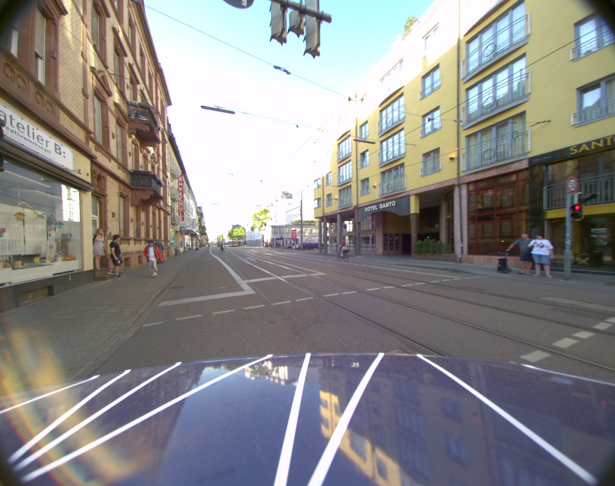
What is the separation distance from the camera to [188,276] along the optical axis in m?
11.6

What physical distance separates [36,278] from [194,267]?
10579 millimetres

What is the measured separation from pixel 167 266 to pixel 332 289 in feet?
43.5

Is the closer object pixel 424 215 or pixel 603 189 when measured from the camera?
pixel 603 189

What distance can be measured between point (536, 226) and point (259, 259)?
61.7 ft

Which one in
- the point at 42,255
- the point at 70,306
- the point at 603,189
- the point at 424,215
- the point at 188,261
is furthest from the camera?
the point at 424,215

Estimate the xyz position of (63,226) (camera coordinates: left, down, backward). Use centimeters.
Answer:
(783, -60, -691)

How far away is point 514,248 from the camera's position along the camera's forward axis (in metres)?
9.77

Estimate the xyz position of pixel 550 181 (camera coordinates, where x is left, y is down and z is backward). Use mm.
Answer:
(-11085, -2906, -9899)

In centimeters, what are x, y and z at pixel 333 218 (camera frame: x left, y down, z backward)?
(-384, -412, -3349)

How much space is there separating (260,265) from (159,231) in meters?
10.3

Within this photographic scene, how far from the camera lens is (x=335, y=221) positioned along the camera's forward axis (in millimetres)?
31583

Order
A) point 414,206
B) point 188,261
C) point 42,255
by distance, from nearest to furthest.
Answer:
point 42,255
point 414,206
point 188,261

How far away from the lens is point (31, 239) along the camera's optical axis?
610 centimetres

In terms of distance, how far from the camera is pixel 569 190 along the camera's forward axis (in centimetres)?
788

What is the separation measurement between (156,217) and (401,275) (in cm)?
1928

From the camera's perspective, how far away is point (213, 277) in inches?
437

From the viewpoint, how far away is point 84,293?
6.74 metres

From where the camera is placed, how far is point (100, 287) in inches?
299

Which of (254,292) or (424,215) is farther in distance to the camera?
(424,215)

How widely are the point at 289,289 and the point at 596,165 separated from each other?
43.3ft

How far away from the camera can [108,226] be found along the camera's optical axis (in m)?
9.57

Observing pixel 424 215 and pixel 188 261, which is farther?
pixel 424 215
